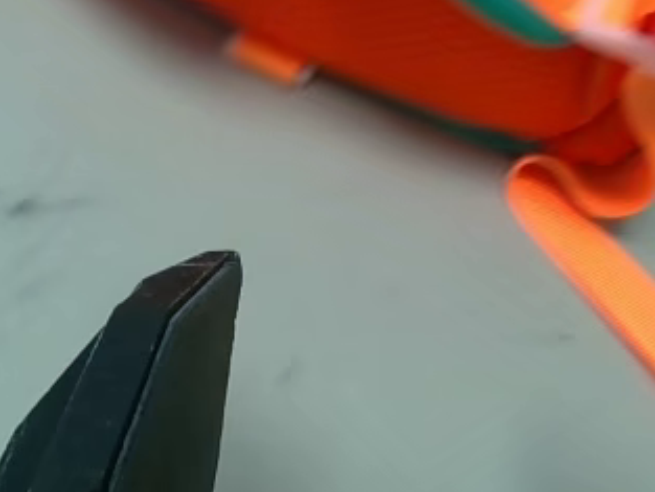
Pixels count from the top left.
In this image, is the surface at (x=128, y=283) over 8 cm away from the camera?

yes

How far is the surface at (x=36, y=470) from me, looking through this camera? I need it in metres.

0.079

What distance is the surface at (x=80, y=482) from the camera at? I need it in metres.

0.077

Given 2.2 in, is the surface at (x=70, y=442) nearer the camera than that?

no

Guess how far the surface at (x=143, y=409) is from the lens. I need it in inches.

3.4

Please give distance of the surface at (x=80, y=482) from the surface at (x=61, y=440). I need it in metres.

0.007

